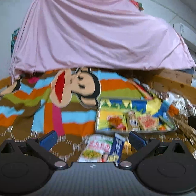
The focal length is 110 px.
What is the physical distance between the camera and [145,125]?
423 mm

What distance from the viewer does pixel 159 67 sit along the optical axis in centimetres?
74.2

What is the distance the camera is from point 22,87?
2.004 ft

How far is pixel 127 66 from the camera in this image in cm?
77.2

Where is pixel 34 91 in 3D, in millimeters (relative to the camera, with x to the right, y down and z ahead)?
(-364, -40, 574)

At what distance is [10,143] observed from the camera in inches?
2.59

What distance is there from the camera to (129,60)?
2.511 ft

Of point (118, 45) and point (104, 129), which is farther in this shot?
point (118, 45)

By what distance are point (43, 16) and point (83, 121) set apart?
97.9cm

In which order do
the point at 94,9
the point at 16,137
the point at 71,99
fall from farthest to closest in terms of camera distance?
the point at 94,9
the point at 71,99
the point at 16,137

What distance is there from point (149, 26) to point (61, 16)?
0.728 metres

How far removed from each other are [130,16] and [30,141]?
3.214 ft

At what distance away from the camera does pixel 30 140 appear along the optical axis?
7.9cm

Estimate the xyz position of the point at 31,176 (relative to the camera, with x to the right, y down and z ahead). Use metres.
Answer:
(-0.035, 0.040, 0.039)

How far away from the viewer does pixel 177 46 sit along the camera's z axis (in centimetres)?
70.3

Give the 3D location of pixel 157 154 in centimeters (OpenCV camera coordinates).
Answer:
(5.4, 4.9, 8.0)

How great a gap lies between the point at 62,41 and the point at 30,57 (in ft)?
0.932

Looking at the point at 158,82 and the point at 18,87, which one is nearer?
the point at 18,87

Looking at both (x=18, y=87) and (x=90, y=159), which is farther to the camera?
(x=18, y=87)

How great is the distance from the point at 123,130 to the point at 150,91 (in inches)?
16.42

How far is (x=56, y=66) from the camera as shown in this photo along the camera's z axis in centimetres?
75.8

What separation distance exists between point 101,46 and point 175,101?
2.028 ft

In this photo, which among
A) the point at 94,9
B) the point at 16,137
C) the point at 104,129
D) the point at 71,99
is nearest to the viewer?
the point at 16,137
